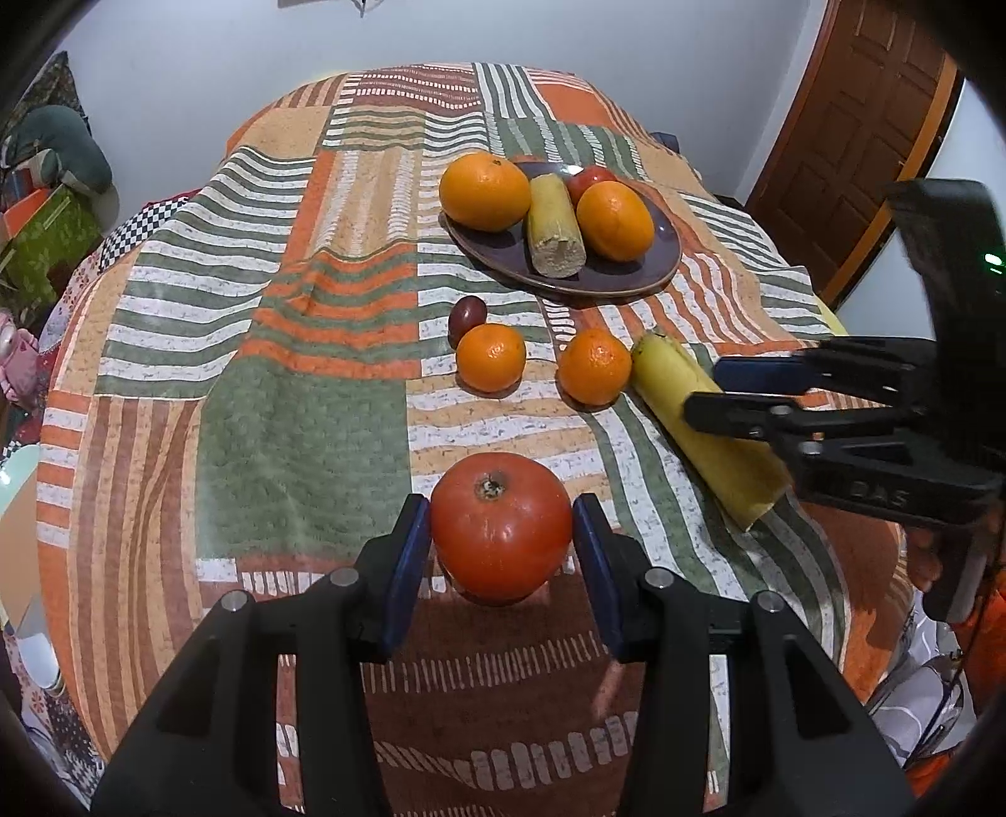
**Question:** To centre the striped patchwork cloth located at (x=256, y=389) in a zoomed-in view, which direction should the image itself be dragged, right or left?
(a) left
(b) right
**Answer:** b

**Question:** Seen through the back of a slide of this image, which side holds the striped patchwork cloth located at (x=256, y=389), right or left?
(a) right
(b) left
**Answer:** a

